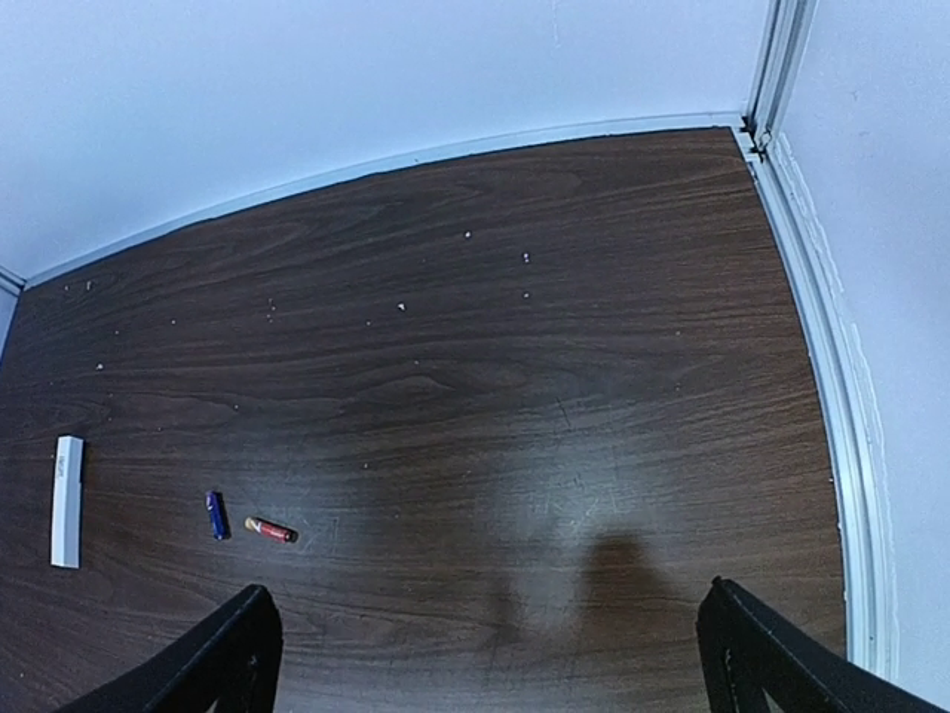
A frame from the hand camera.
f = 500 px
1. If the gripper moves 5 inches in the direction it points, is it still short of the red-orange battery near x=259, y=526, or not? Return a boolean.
True
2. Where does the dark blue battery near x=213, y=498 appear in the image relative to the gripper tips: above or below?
The dark blue battery near x=213, y=498 appears above the gripper tips in the image.
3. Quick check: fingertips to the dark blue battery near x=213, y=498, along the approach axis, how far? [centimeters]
24.3 centimeters along the approach axis.
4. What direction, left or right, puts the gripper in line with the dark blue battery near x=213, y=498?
It's left for the dark blue battery near x=213, y=498.
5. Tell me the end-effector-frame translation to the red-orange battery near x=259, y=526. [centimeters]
Move 18.6 centimeters to the left, 19.2 centimeters down and 22.0 centimeters forward.
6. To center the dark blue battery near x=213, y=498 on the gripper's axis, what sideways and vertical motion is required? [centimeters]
The in-plane displacement from the gripper axis to the dark blue battery near x=213, y=498 amounts to 24.1 centimeters to the left and 18.7 centimeters down.
